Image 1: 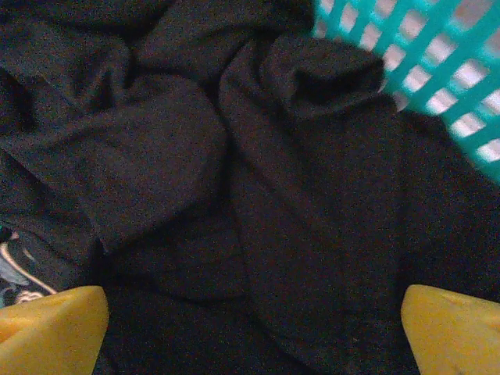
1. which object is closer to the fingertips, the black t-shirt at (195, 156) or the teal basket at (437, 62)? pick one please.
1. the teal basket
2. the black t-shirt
2.
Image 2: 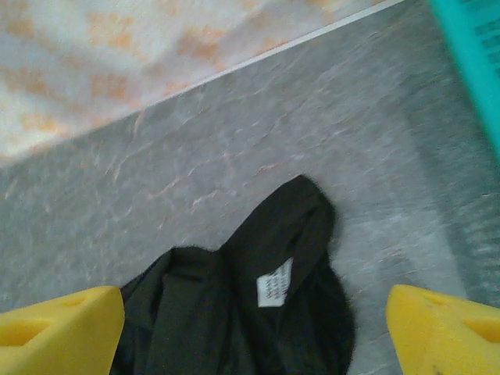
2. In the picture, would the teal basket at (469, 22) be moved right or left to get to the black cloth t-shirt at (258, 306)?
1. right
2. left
2.
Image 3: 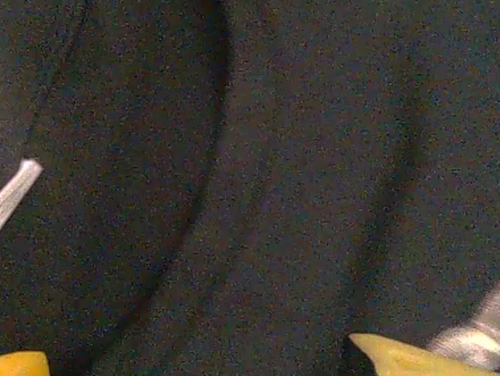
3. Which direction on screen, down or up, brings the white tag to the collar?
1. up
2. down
1.
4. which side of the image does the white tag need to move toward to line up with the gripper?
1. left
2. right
2.
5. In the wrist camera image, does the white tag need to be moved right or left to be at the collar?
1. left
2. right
2.
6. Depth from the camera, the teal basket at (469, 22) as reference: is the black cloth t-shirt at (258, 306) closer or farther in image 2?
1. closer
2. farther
2.
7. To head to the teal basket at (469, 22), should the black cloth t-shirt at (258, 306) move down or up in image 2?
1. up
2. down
1.
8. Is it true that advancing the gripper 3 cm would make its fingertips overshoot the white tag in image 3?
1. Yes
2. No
2.
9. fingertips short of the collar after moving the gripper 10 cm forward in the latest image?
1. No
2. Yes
1.
